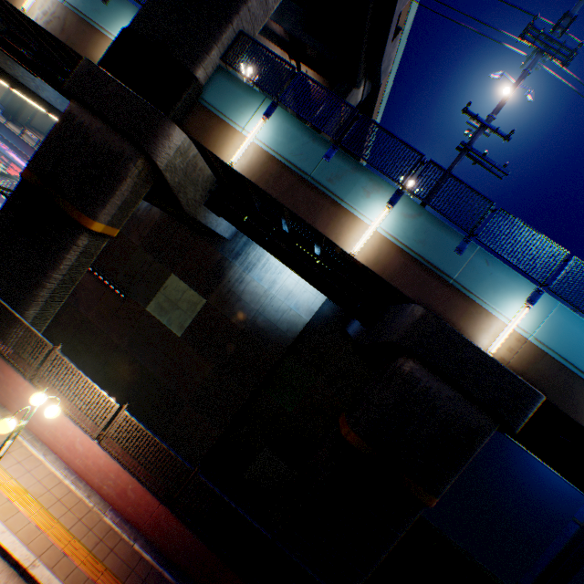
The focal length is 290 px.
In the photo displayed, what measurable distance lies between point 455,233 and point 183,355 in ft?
55.3

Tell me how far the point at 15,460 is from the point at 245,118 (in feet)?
37.9

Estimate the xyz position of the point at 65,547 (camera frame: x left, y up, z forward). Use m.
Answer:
(4.91, -5.52, 6.32)

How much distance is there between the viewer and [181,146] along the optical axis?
10.0 m

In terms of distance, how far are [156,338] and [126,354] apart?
236 cm

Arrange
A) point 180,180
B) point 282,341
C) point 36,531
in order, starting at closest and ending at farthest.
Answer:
point 36,531 → point 180,180 → point 282,341

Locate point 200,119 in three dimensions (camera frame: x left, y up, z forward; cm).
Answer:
(316, 592, 1005)

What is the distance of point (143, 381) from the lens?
19.4m

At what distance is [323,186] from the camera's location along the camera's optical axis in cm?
956

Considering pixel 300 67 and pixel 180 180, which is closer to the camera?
pixel 180 180

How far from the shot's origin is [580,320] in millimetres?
8664

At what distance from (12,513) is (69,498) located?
3.67 ft

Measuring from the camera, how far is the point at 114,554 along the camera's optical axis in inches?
267

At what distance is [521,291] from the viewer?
8.85 metres

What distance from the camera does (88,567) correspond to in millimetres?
6289

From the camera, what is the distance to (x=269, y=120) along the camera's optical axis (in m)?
9.77

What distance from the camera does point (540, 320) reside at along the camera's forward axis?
878 cm

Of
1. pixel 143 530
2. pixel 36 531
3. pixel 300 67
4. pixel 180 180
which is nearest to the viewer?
pixel 36 531

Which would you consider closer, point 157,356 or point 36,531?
point 36,531

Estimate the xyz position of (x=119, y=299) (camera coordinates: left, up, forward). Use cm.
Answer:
(1164, -52, 1966)

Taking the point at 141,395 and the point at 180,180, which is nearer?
the point at 180,180

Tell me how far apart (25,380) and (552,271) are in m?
15.3

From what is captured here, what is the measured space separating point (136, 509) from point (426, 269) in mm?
10518
